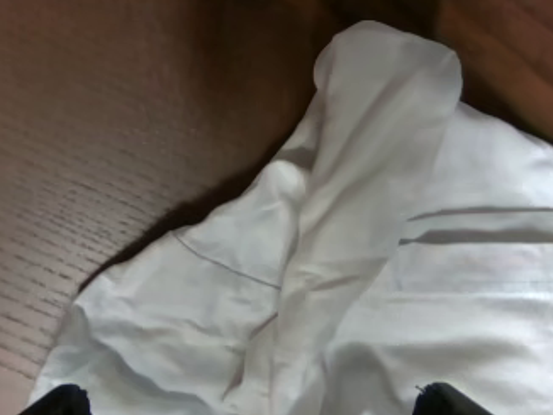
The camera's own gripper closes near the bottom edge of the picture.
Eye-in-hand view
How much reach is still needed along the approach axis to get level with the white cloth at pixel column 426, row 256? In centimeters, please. 11.3 cm
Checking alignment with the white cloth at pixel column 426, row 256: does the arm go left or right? right
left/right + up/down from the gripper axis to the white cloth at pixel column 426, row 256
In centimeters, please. right 6.6 cm, down 3.5 cm
